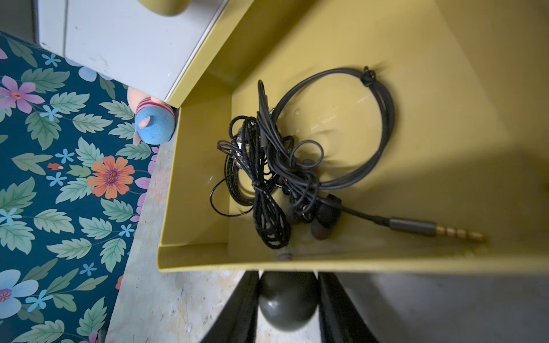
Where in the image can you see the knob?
(286, 306)

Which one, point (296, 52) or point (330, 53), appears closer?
point (330, 53)

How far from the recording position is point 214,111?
0.665ft

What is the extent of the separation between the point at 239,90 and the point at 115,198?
0.549 meters

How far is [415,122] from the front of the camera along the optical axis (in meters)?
0.088

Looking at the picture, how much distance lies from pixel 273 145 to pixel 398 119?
6.8cm

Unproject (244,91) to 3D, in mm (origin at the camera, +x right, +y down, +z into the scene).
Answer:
(-40, -74, 203)

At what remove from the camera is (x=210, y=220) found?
171 millimetres

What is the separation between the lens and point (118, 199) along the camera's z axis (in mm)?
535

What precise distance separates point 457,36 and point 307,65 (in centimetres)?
8.7

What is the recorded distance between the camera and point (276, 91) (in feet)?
0.542

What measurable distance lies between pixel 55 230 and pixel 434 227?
2.356 feet

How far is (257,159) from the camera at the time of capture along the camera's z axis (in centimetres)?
12.1

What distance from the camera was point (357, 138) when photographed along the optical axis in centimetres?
10.8

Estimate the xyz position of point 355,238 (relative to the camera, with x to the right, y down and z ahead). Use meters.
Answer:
(0.037, 0.034, 0.099)

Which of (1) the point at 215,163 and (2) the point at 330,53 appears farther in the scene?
(1) the point at 215,163

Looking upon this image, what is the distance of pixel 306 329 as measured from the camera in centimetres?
10.8

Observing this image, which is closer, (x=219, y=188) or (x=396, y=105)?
(x=396, y=105)
